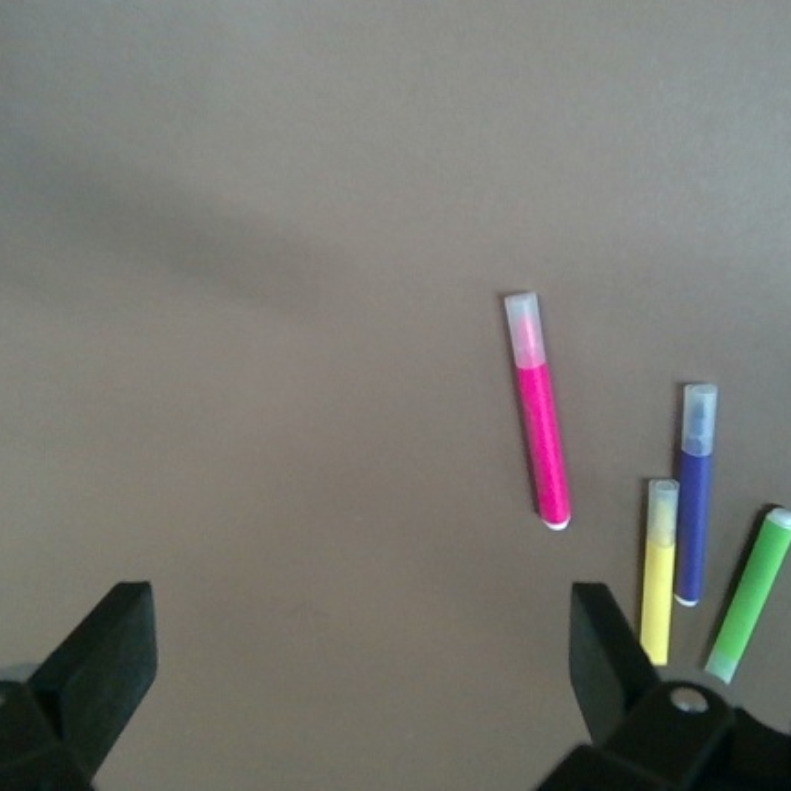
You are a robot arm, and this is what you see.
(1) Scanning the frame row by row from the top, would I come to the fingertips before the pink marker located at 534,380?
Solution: No.
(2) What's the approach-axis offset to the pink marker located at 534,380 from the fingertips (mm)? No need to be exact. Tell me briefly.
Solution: Around 195 mm to go.
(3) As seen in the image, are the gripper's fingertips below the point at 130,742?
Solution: No.
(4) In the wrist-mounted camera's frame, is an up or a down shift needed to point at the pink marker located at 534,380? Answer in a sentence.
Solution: Shift up, then it points at the pink marker located at 534,380.
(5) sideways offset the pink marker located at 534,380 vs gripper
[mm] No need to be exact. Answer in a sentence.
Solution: I'd say 74 mm right.
